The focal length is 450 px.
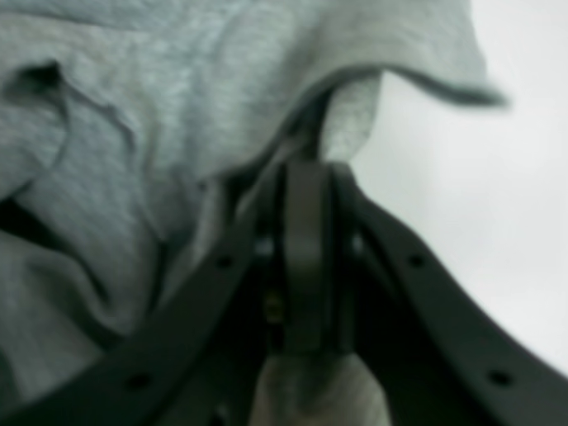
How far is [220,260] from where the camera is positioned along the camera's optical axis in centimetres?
8.9

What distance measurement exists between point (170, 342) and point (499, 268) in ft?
0.626

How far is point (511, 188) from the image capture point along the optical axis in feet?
0.733

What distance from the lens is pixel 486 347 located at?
61mm

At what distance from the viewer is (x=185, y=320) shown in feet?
0.238

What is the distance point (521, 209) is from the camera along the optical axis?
0.220 metres

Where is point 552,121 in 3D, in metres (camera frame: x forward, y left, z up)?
(0.232, -0.144, 0.049)

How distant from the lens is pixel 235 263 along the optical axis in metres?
0.087

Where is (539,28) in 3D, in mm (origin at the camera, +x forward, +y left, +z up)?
(249, -147, 106)

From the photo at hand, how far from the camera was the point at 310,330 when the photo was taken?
0.097m

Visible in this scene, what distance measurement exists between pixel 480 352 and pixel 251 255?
0.146ft

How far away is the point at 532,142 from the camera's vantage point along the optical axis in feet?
0.752

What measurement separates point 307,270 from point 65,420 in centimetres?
5.0

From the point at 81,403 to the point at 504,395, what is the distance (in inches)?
2.04

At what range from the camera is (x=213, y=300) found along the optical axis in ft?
0.252

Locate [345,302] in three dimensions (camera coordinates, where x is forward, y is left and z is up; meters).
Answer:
(0.098, -0.014, -0.020)
